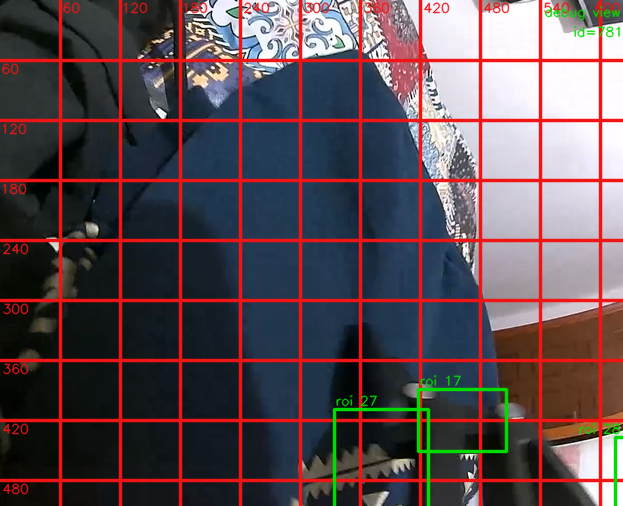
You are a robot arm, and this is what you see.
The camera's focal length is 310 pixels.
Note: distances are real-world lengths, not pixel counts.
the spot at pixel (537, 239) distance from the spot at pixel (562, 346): 82cm
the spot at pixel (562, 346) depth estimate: 148cm
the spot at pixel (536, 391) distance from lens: 139cm
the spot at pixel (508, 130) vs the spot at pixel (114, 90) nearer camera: The spot at pixel (114, 90)
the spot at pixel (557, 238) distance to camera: 130cm
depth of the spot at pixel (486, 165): 120cm
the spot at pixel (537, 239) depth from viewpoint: 135cm
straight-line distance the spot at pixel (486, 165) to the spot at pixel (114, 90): 145cm
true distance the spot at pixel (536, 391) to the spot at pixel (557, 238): 93cm
